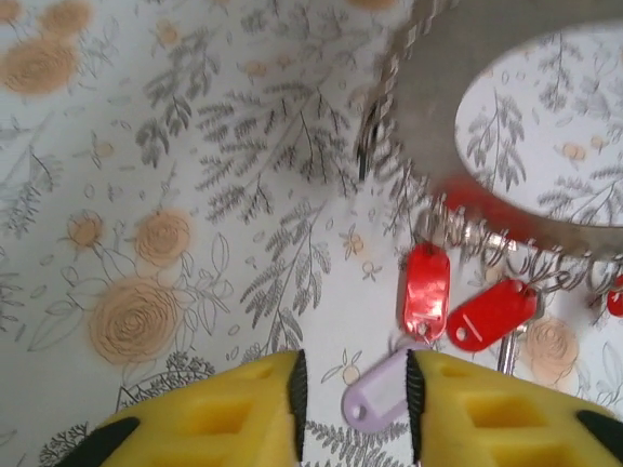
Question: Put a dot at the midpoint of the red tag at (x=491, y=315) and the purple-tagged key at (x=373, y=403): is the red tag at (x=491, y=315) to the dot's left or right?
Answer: right

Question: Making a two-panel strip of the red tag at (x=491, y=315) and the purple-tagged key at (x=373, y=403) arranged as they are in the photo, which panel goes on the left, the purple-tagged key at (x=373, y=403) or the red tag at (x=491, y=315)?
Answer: the purple-tagged key

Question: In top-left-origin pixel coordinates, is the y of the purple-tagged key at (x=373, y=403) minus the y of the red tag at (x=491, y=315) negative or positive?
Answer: positive

